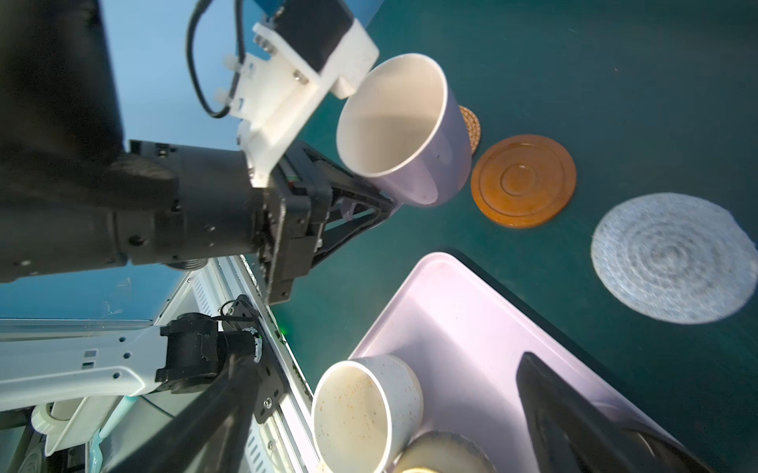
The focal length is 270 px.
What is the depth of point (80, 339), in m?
0.29
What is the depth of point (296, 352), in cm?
41.0
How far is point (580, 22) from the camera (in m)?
0.34
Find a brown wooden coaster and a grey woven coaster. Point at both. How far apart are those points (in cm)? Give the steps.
Brown wooden coaster: pixel (523, 180), depth ≈ 31.4 cm
Grey woven coaster: pixel (672, 258), depth ≈ 23.4 cm
Offset in the image plane ≈ 11.7 cm
Depth offset = 31.4 - 23.4 = 8.0 cm
Straight-line distance = √(offset in the image plane² + depth offset²) = √(11.7² + 8.0²) = 14.2 cm
